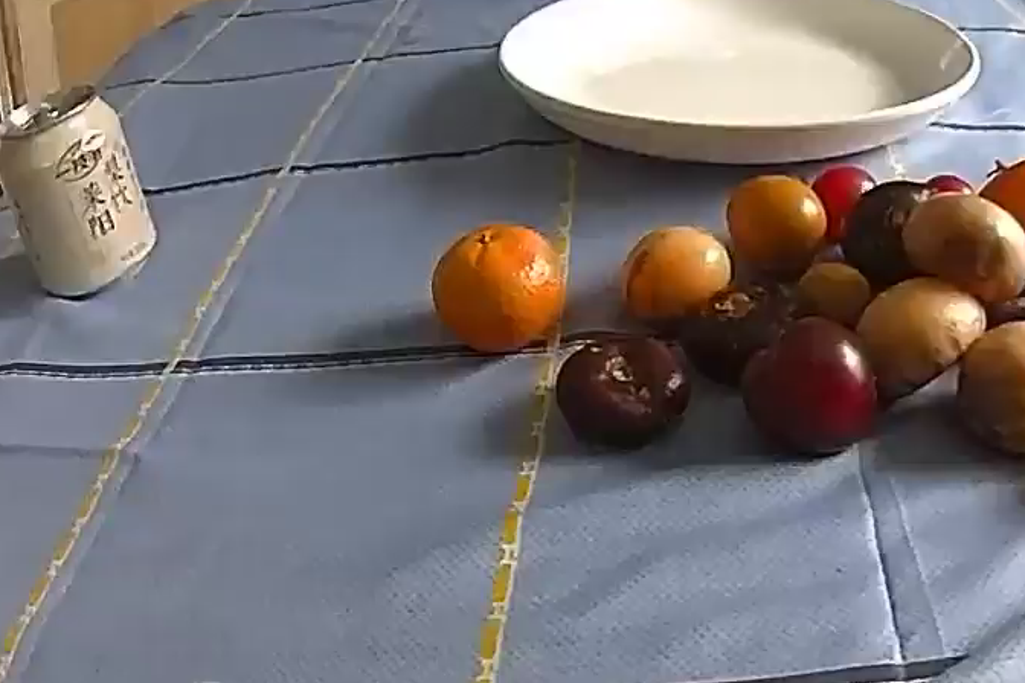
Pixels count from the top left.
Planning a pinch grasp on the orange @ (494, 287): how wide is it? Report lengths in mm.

Somewhere near 46 millimeters.

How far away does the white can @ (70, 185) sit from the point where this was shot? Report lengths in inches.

Maybe 14.0 inches.

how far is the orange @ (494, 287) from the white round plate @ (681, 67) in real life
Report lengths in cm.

I get 26.9 centimeters.

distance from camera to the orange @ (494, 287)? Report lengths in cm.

It's about 31.6 centimeters away.

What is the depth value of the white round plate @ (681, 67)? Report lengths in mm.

It's roughly 517 millimeters from the lens.

